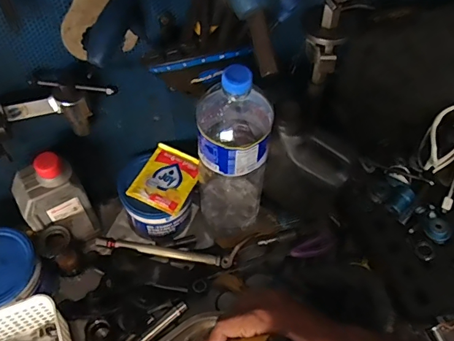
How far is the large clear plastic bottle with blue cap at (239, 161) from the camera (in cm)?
57.0
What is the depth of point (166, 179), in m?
0.612
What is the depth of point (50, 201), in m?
0.556
